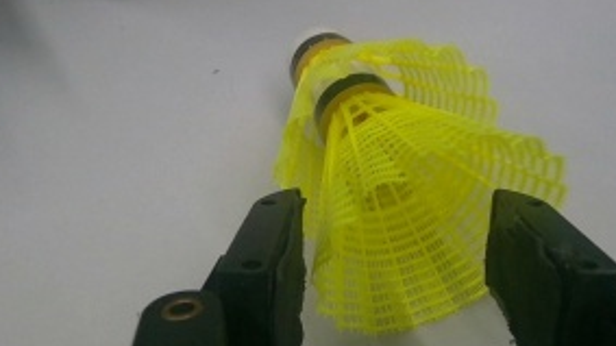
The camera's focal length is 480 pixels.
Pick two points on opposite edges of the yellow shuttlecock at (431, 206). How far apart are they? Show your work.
Real size: about 8.0 cm
Edges: (377, 43), (464, 303)
Apparent size = sqrt((464 - 377)^2 + (303 - 43)^2) = 274 px
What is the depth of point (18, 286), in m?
0.138
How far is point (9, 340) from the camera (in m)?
0.129
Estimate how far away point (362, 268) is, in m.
0.139
